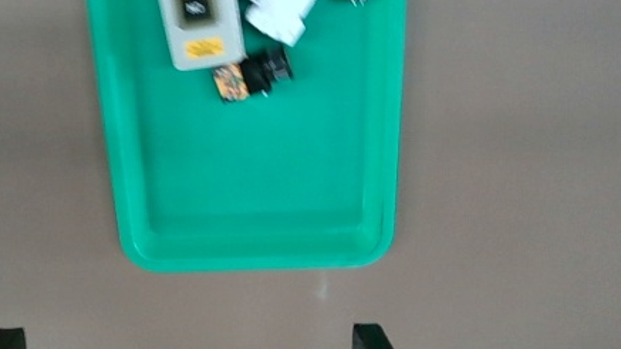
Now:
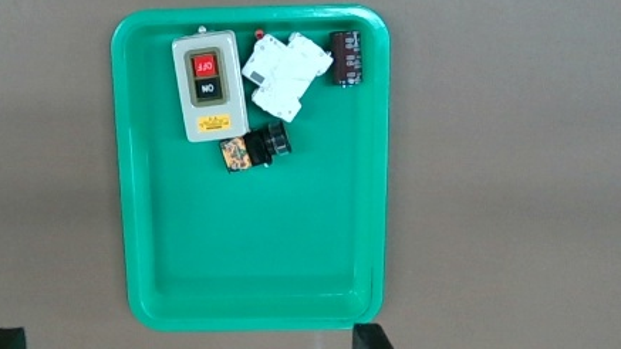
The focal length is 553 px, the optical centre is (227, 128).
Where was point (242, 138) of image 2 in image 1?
[237, 64]
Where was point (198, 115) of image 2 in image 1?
[185, 39]
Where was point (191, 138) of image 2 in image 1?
[178, 66]
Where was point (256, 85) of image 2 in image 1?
[252, 3]
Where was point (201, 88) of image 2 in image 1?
[187, 8]
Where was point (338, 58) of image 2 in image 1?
out of view
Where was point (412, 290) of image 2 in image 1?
[425, 224]
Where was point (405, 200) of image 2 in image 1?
[420, 129]
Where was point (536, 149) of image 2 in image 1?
[570, 70]
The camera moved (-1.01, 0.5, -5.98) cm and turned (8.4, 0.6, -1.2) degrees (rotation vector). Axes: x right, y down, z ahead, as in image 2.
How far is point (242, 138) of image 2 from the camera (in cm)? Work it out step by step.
In image 1: (237, 64)
Lens distortion: small
With the camera's turn undone = (237, 64) rotated by (-8.4, -0.6, 1.2) degrees = (232, 146)
Disparity in x = 232 - 242 = -10 px
Pixels from centre = 232 - 227 = 5 px
Depth = (focal length * move right - pixels from centre * move ahead) / disparity = (553 * (-1.01) - 5 * (-5.98)) / (-10) = (-558.53 - (-29.9)) / (-10) = -528.63 / (-10) = 52.9 cm
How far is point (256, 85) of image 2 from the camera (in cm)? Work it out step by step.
In image 1: (252, 3)
Lens distortion: small
With the camera's turn undone = (252, 3) rotated by (-8.4, -0.6, 1.2) degrees = (247, 87)
Disparity in x = 247 - 256 = -9 px, too small to triangulate
Depth by eye ≈ 53.5 cm
